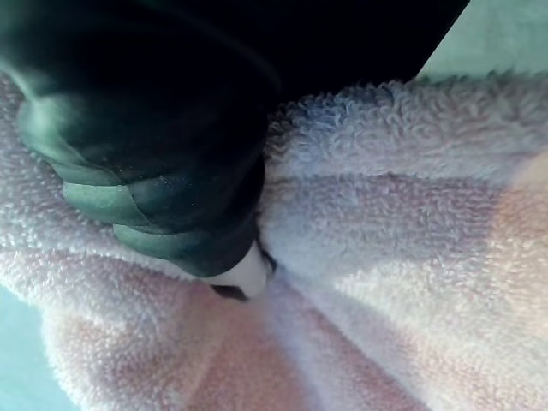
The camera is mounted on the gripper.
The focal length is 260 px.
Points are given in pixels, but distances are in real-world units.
> If I drew a straight line from the point at (525, 134) to the point at (466, 100), how long would it be? Round it. Answer in a sentence.
Measured point to point, the point at (525, 134) and the point at (466, 100) are 0.02 meters apart.
> Guess how far the point at (525, 134) is from the lens. Round it. Answer in a sentence.
The distance between the lens and the point at (525, 134) is 0.07 meters.
> What's the depth to the point at (118, 122)? Round it. Answer in a sentence.
The point at (118, 122) appears at a camera distance of 0.04 meters.
> What is the distance between the camera and the point at (533, 150)? Round it. Answer in a sentence.
Seen from the camera, the point at (533, 150) lies at a depth of 0.07 meters.
> From this vantage point, how far off is the point at (466, 100)? Round it. Answer in a sentence.
By my estimate, the point at (466, 100) is 0.07 meters from the camera.
